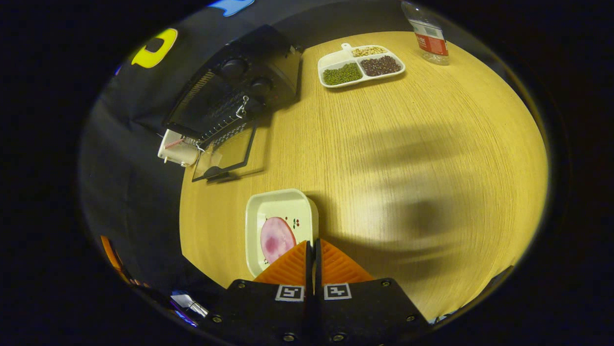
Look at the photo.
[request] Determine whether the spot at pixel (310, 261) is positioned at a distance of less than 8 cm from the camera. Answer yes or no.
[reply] no
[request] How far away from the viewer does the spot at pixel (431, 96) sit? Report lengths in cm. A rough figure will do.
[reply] 14 cm
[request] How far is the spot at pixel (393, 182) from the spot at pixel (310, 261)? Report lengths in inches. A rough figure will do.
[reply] 5 in
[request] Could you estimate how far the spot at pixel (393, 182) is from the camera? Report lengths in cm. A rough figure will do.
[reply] 15 cm
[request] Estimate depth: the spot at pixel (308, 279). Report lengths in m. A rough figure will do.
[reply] 0.08 m
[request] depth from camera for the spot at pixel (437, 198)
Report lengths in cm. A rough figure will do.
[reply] 12 cm
